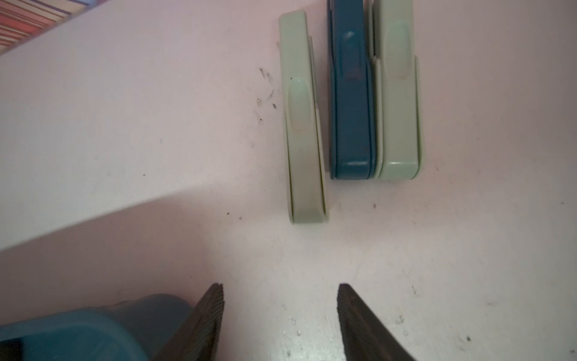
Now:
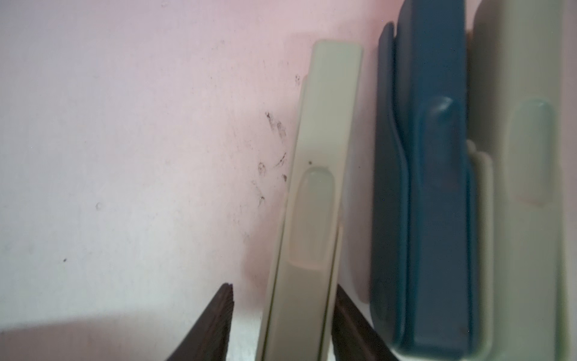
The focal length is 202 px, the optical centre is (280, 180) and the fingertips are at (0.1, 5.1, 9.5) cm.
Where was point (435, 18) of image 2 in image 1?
out of view
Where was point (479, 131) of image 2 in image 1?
[376, 49]
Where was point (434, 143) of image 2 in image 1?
[347, 55]
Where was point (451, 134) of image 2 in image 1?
[355, 48]
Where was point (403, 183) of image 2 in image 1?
[332, 80]
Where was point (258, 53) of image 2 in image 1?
[252, 33]
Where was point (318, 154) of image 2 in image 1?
[294, 73]
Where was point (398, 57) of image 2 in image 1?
[332, 19]
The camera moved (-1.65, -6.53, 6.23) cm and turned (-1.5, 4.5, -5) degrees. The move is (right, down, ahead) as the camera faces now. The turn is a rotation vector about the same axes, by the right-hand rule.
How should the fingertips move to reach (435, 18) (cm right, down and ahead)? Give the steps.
In image 1: out of view, so can't triangulate
Depth ≈ 8.2 cm
Right of the camera ≈ 6.4 cm
Down from the camera ≈ -6.1 cm
From the fingertips = (right, down, depth) - fingertips = (6.4, -6.1, 8.2) - (0.1, 5.1, 9.5) = (6.3, -11.2, -1.3) cm
If I closed now, would that point be between the fingertips? no
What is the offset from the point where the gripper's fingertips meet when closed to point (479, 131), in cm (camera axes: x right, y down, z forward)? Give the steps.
In image 1: (376, 49)
Lens distortion: small
Corrected for the turn = (376, 49) rotated by (1.5, -4.5, 5) degrees = (370, 54)
Shift in x = 370 - 479 = -109 px
Pixels from centre = 370 - 280 = 90 px
Depth = (focal length · move right - pixels from centre · move ahead) / shift = (202 · (-1.65) - 90 · 6.23) / (-109) = (-333.3 - 560.7) / (-109) = -894 / (-109) = 8.2 cm
Right of the camera ≈ 8.1 cm
Down from the camera ≈ -1.8 cm
From the fingertips = (right, down, depth) - fingertips = (8.1, -1.8, 8.2) - (0.1, 5.1, 9.5) = (8.0, -6.9, -1.3) cm
If I closed now, would that point be between the fingertips? no
